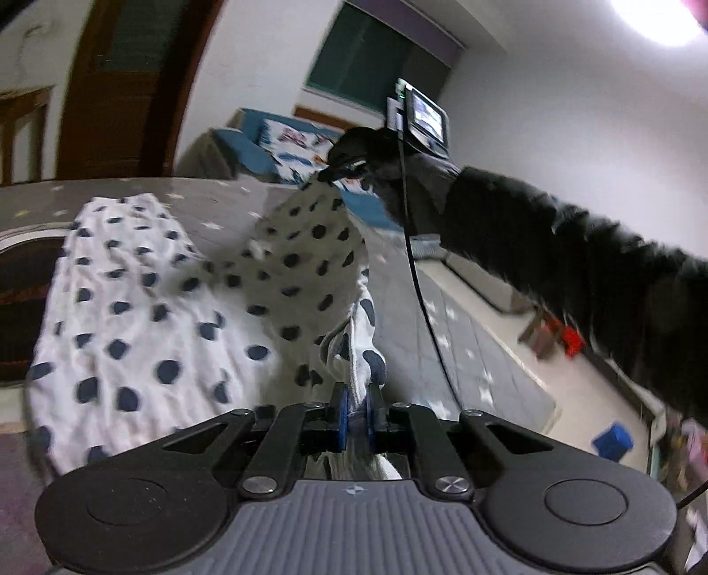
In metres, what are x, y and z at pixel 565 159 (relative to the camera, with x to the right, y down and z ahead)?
(2.033, -1.472, 2.473)

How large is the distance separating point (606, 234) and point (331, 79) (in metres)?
3.314

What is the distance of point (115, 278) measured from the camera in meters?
0.271

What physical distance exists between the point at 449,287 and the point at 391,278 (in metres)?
2.068

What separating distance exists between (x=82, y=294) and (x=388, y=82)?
377.2 cm

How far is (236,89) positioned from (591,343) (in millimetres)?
2338

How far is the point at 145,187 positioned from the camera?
46.0 cm

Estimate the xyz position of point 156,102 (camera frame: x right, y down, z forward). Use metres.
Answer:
(-1.370, -1.434, 1.610)

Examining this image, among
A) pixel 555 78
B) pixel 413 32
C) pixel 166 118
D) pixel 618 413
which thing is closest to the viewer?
pixel 166 118

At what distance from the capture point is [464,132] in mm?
3260

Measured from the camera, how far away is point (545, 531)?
4.0 cm

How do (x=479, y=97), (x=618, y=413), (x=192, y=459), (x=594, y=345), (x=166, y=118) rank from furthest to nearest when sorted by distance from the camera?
(x=479, y=97)
(x=618, y=413)
(x=166, y=118)
(x=594, y=345)
(x=192, y=459)

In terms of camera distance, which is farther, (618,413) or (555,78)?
(555,78)

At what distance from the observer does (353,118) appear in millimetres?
2767

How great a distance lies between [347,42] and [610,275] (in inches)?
134.50

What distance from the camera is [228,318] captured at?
0.943 ft

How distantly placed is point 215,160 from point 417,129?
163.1 centimetres

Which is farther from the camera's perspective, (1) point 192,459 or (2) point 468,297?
(2) point 468,297

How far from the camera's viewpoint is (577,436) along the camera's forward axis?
1.558 metres

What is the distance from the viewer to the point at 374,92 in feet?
9.833

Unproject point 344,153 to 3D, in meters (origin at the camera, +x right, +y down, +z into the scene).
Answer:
(-0.015, -0.192, 0.369)

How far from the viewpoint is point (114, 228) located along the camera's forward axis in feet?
1.080

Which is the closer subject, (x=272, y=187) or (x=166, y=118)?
(x=272, y=187)
